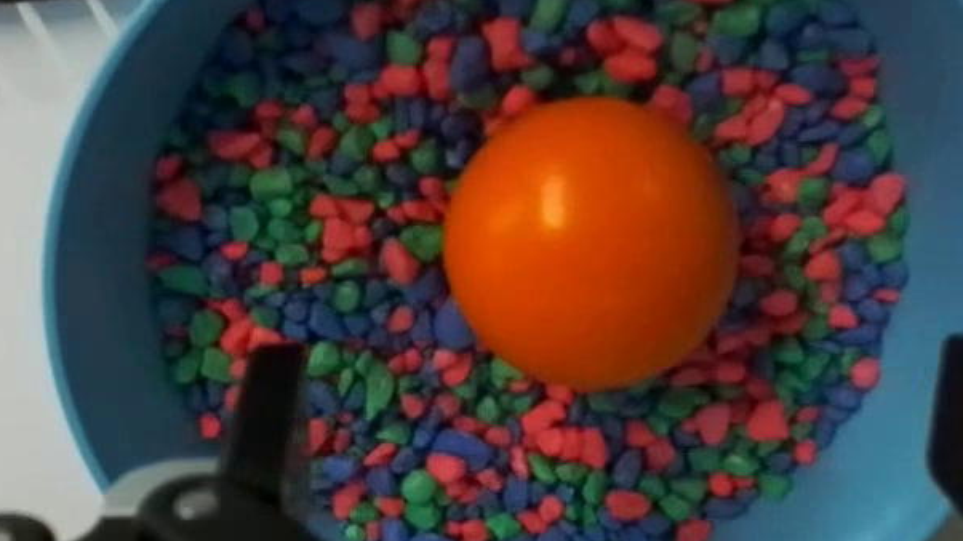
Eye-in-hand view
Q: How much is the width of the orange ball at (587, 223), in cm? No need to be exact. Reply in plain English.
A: To grasp the orange ball at (587, 223), the gripper must open about 5cm.
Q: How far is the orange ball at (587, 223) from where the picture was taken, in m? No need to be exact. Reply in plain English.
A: From where the picture was taken, the orange ball at (587, 223) is about 0.19m away.
